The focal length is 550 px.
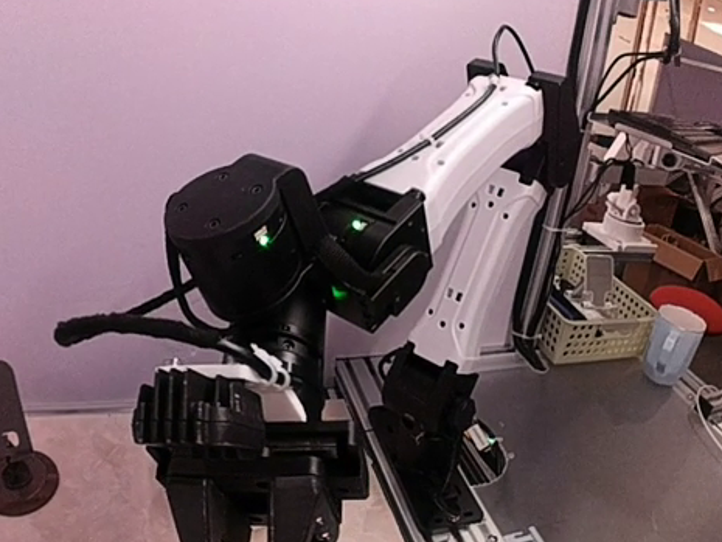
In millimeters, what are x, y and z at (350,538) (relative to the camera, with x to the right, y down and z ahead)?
(-13, 257, 487)

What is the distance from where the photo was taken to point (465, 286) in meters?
0.50

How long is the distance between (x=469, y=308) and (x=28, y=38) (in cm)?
53.2

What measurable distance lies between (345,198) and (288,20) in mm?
309

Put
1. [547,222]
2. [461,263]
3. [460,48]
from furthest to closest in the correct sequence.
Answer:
[547,222] > [460,48] > [461,263]

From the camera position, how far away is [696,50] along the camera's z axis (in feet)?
11.46

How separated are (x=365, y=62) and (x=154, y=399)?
0.51m

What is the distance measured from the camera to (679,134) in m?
0.59

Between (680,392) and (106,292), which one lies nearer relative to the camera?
(106,292)

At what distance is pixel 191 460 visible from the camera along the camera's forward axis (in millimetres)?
226

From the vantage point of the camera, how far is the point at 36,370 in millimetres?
630

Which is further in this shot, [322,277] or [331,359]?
[331,359]

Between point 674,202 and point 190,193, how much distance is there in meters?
3.95

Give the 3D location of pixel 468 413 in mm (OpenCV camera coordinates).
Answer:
(103, 138, 511)

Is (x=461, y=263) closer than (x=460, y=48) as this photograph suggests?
Yes

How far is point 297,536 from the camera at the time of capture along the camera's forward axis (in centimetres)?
20.4

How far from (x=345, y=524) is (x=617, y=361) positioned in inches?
21.78

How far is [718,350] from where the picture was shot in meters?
2.38

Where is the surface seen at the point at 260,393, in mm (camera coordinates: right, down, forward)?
(-40, 48, 210)

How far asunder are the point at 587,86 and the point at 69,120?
629 millimetres

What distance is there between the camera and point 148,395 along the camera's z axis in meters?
0.17

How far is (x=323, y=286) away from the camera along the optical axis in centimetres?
30.0

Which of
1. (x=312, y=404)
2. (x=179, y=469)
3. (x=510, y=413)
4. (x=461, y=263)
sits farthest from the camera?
(x=510, y=413)
